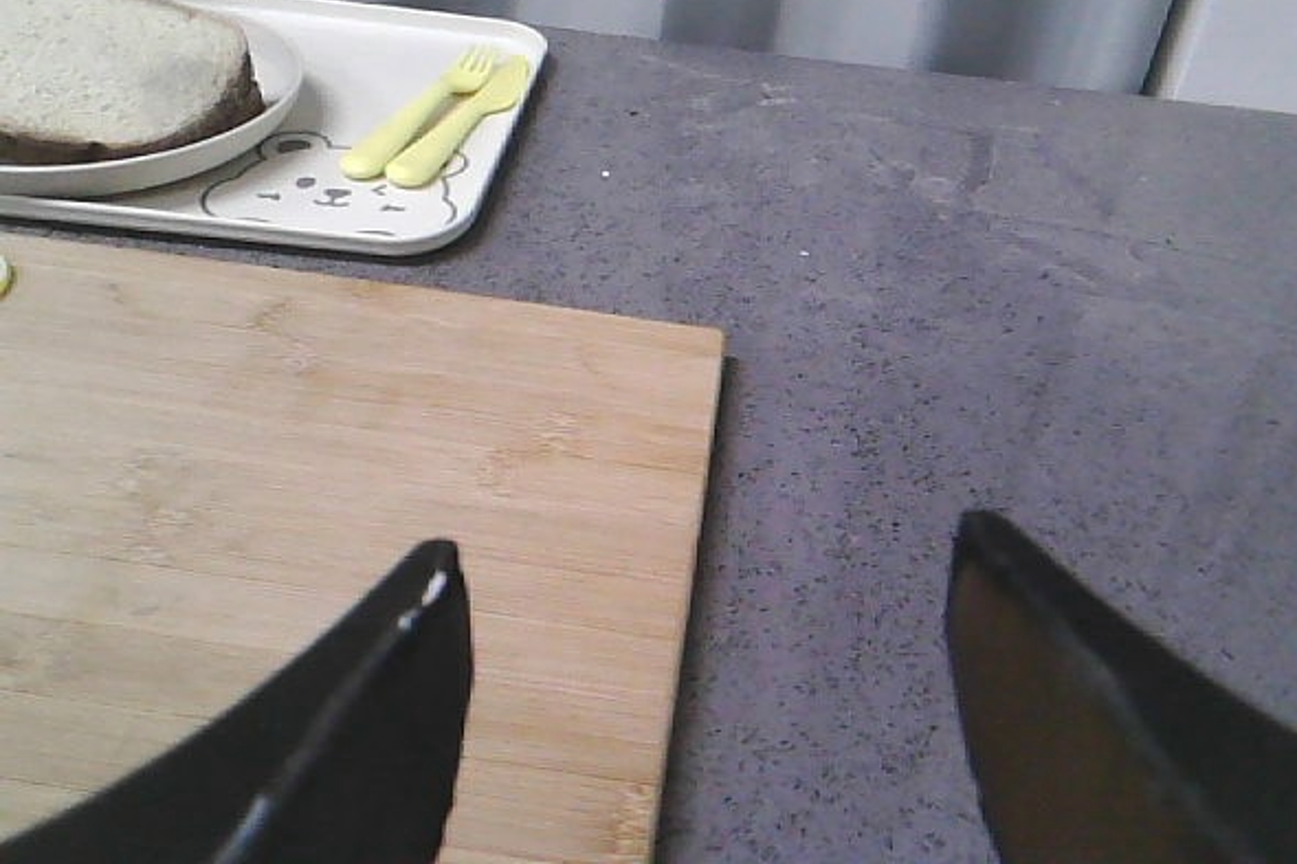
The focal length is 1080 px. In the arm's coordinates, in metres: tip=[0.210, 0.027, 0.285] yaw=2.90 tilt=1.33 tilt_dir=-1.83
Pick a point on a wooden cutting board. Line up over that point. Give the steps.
Wooden cutting board: pixel (231, 436)
Where the gripper would land: below the picture
Gap right in the picture ≈ -0.152 m
Gap up in the picture ≈ 0.197 m
Picture right, in the arm's axes = (cos(yaw), sin(yaw)) = (cos(2.90), sin(2.90)) = (-0.971, 0.239)
Picture up, in the arm's axes = (-sin(yaw), cos(yaw)) = (-0.239, -0.971)
Move = gap right × picture right + gap up × picture up = -0.152 × (-0.971, 0.239) + 0.197 × (-0.239, -0.971) = (0.101, -0.228) m
Target = tip + move = (0.210, 0.027) + (0.101, -0.228) = (0.311, -0.201) m
Length of the move = √(0.101² + (-0.228)²) = 0.249 m
Lined up already (within 0.02 m)? 0.249 ≥ 0.02, so no
